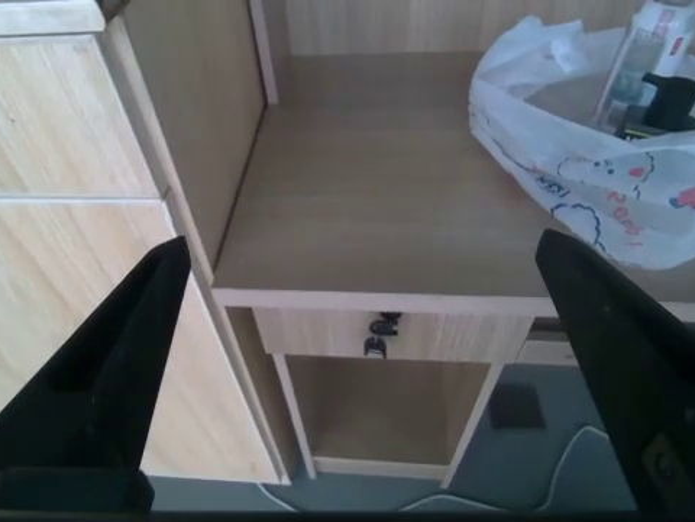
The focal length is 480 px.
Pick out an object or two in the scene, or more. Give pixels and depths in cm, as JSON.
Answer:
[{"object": "key", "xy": [378, 337], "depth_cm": 48.3}]

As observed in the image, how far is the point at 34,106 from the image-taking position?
11.98 inches

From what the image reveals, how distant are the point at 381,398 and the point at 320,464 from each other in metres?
0.176

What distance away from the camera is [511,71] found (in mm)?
502

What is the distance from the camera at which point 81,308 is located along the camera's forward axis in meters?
0.474

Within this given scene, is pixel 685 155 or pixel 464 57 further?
pixel 464 57

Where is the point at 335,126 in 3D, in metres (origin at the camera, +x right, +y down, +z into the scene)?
(-0.015, -0.165, 0.589)

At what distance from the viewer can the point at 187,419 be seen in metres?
0.671

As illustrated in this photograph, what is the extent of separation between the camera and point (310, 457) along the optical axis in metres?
0.844

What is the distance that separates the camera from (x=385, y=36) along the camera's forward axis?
689mm

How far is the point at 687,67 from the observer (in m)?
0.509

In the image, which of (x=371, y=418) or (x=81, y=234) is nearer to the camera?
(x=81, y=234)

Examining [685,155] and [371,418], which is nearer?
[685,155]

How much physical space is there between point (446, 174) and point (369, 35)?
290 millimetres

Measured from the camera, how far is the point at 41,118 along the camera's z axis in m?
0.311

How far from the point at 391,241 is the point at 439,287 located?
0.069 metres

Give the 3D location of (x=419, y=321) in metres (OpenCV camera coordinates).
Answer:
(0.071, 0.061, 0.472)

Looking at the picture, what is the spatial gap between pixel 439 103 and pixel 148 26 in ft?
1.318
